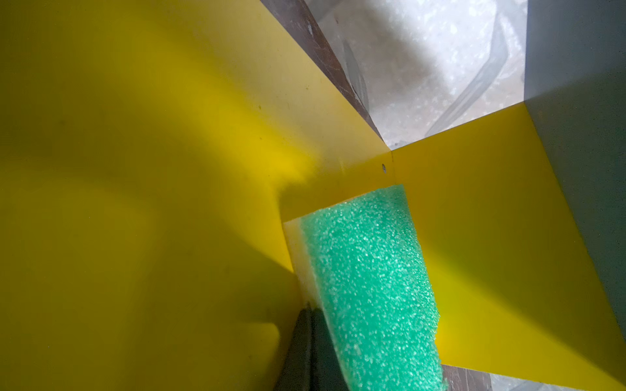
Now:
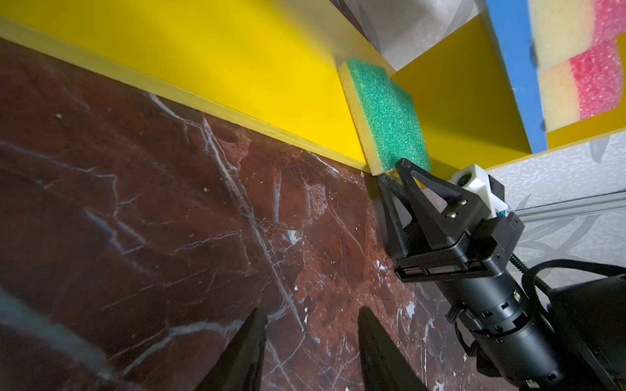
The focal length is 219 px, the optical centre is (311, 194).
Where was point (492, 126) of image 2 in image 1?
[548, 284]
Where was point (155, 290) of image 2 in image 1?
out of view
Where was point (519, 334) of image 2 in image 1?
out of view
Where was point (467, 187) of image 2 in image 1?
out of view
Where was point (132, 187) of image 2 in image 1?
out of view
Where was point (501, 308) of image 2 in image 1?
out of view
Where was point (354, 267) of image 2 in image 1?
out of view
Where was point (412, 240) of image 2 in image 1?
out of view
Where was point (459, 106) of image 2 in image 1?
[486, 227]
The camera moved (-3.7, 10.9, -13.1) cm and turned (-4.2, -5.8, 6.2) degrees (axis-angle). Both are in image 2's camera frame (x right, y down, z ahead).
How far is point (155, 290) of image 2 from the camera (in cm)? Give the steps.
Same point in image 1: out of view, so can't triangulate
Depth by eye ≈ 9.9 cm
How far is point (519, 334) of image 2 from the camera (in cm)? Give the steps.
Same point in image 1: out of view, so can't triangulate
Depth by eye ≈ 17.4 cm
